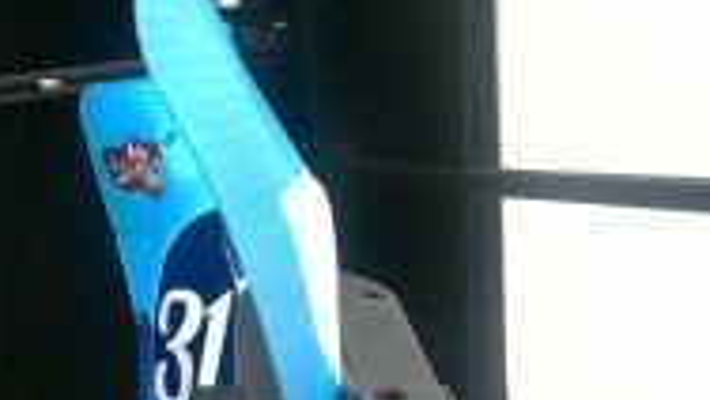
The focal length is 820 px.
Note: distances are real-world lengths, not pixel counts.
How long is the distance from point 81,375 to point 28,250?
0.25m

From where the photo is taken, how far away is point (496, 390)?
1991 mm

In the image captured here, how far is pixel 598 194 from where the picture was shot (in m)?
1.18

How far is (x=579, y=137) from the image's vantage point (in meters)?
1.80

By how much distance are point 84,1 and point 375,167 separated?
0.57 meters

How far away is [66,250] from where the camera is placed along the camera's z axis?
1.35m

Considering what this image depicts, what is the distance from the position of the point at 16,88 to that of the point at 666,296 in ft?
4.33

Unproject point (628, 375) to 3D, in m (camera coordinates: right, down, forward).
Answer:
(0.589, 0.387, 1.851)

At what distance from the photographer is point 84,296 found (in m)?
1.39

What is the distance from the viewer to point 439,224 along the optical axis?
1.48 m

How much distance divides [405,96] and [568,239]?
627 millimetres

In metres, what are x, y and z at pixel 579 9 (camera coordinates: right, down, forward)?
(0.433, -0.369, 1.748)

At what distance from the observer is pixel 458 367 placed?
1532mm

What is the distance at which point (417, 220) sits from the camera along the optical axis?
150.8 cm

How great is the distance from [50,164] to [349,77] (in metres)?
0.55

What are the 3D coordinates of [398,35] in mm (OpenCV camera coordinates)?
(66, -271, 1437)

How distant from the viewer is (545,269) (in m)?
1.93

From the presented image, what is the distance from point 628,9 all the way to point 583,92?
178 mm
